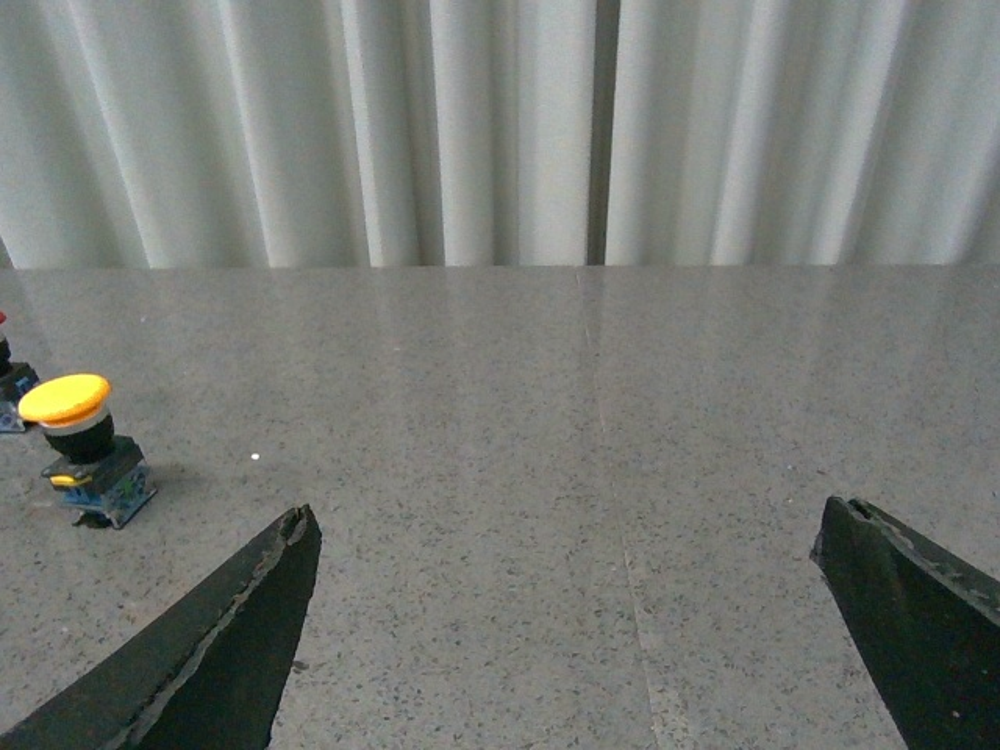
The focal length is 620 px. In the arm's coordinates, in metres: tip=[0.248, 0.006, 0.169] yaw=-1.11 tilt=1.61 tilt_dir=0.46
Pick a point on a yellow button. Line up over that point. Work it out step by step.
Yellow button: at (67, 399)
Where the gripper would land: below the image
Gap right in the image ≈ -0.220 m
Gap up in the image ≈ 0.180 m
Image right, in the arm's axes = (cos(yaw), sin(yaw)) = (cos(-1.11), sin(-1.11)) = (0.445, -0.896)
Image up, in the arm's axes = (-sin(yaw), cos(yaw)) = (0.896, 0.445)
Move = gap right × image right + gap up × image up = -0.220 × (0.445, -0.896) + 0.180 × (0.896, 0.445) = (0.063, 0.277) m
Target = tip + move = (0.248, 0.006) + (0.063, 0.277) = (0.311, 0.283) m
Length of the move = √(0.063² + 0.277²) = 0.284 m
Lined up to begin with (within 0.02 m)? 0.284 ≥ 0.02, so no
